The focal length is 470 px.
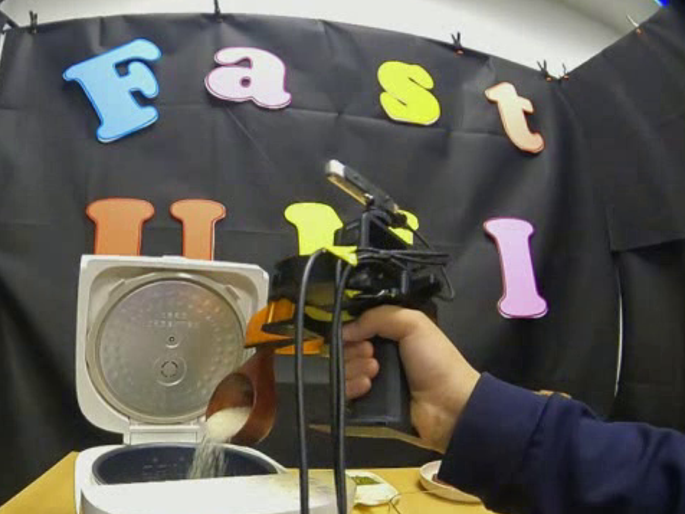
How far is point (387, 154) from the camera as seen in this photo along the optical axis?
1166 millimetres

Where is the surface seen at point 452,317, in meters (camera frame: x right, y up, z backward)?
(0.273, -0.146, -1.087)

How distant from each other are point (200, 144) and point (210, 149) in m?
0.026

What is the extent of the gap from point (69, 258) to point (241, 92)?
2.046ft

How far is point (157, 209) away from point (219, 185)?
0.154m

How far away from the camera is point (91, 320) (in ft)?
1.392

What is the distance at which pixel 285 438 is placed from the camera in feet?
2.946

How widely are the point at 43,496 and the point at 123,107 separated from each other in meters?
0.970

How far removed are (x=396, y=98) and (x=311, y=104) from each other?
258 millimetres

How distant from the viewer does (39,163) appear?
863mm

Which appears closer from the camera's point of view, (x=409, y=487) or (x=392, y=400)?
(x=392, y=400)

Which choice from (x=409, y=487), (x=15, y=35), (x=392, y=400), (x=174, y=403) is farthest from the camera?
(x=15, y=35)

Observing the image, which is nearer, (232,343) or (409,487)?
(232,343)

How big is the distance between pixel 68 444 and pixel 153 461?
19.63 inches

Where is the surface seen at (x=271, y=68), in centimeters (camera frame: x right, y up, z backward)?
(-12.9, 56.0, -112.2)

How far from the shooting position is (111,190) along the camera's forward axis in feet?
3.008

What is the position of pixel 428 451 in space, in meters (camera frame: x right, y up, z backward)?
(0.242, -0.486, -1.004)

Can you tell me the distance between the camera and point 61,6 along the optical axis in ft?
3.356

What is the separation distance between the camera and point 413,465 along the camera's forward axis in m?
0.988

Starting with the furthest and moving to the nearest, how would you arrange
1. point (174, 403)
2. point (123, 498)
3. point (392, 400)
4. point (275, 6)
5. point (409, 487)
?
point (275, 6) → point (409, 487) → point (174, 403) → point (392, 400) → point (123, 498)

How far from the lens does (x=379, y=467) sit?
96.1 centimetres

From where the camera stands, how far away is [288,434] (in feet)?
2.962

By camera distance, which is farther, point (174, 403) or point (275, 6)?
point (275, 6)
